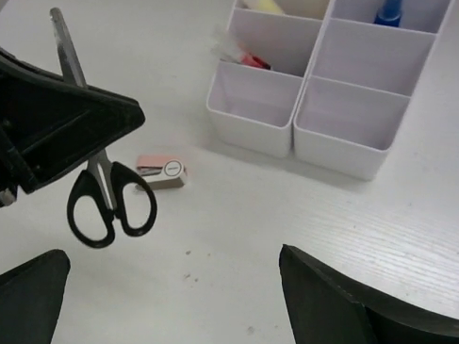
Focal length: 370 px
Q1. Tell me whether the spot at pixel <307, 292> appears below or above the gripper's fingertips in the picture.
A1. In the picture, the spot at pixel <307, 292> is below the gripper's fingertips.

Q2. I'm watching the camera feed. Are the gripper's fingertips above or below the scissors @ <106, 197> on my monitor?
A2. The gripper's fingertips appear below the scissors @ <106, 197> in the 2D image.

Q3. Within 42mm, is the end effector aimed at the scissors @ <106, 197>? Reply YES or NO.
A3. NO

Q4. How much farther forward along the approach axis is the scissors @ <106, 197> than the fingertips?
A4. It's 3.6in.

